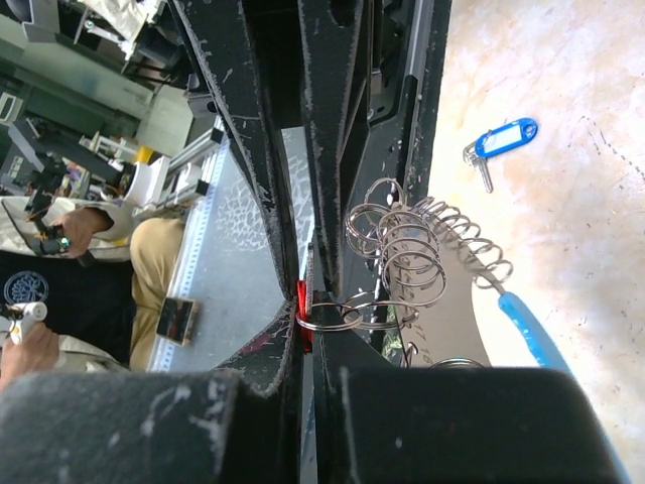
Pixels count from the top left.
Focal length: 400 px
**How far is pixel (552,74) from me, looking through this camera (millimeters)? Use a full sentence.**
From the viewpoint of this photo, pixel (552,74) is 298 mm away.

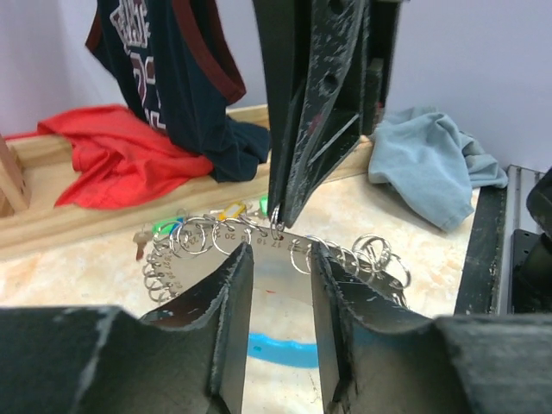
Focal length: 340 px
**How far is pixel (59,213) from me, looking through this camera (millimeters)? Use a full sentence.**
From the viewpoint of this photo, pixel (59,213) is 402 mm away.

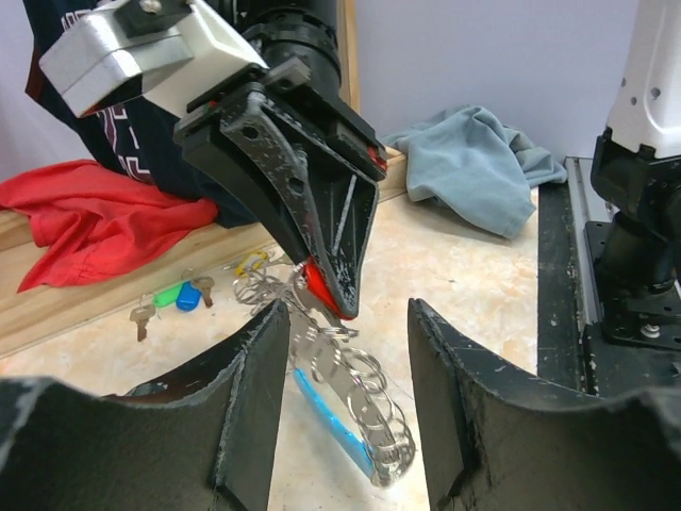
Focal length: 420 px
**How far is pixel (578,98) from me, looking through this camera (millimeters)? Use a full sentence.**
From the viewpoint of this photo, pixel (578,98) is 620 mm away.

